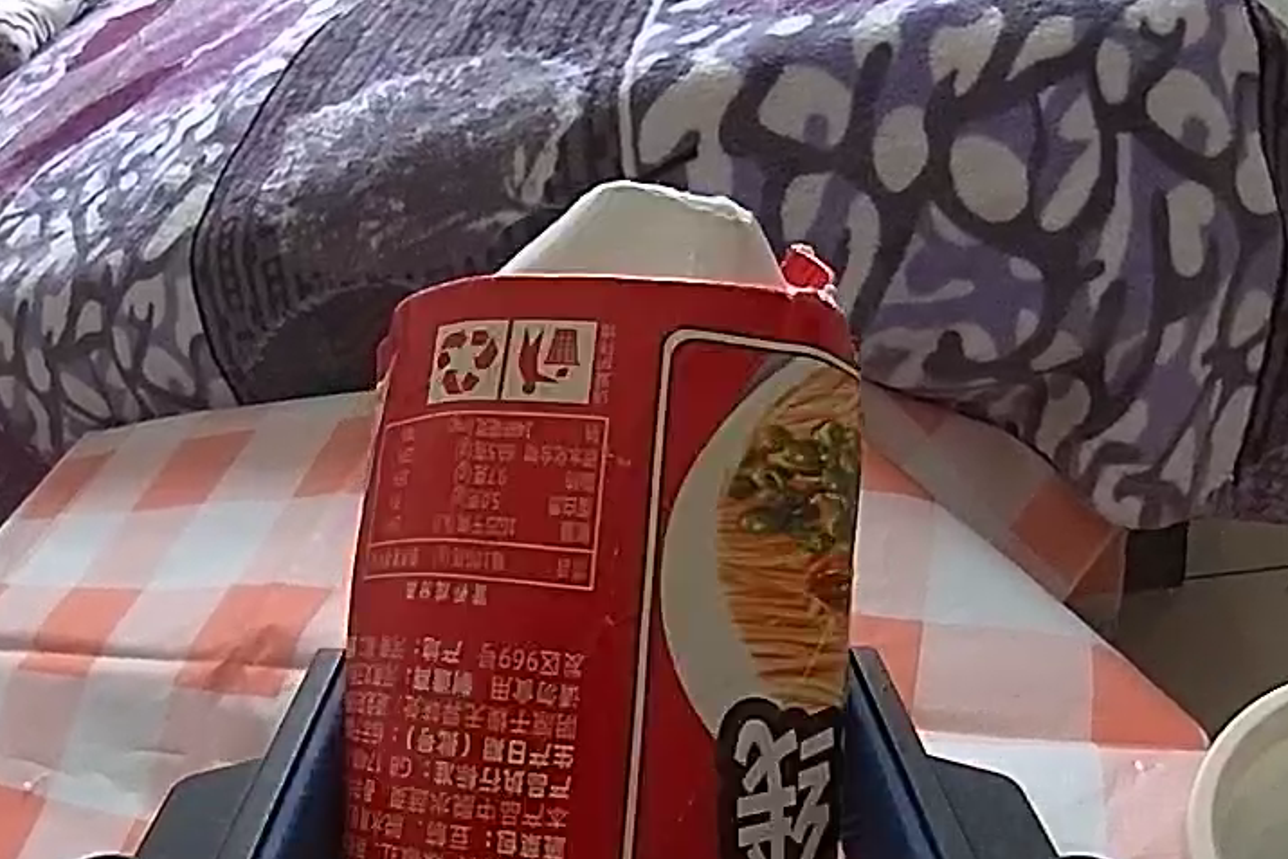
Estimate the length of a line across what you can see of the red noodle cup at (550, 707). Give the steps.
Actual size ≈ 4.5 cm
Endpoints: (349, 696), (838, 724)
Apparent size = √((838 - 349)² + (724 - 696)²) = 490 px
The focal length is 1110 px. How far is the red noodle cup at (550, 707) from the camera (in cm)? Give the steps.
Depth = focal length · actual size / apparent size = 1110 · 4.5 / 490 = 10.2 cm
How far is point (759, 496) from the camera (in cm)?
10.0
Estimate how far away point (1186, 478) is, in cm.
41.3
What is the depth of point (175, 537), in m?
0.499
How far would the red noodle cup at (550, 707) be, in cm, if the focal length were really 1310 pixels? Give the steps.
Depth = focal length · actual size / apparent size = 1310 · 4.5 / 490 = 12.0 cm
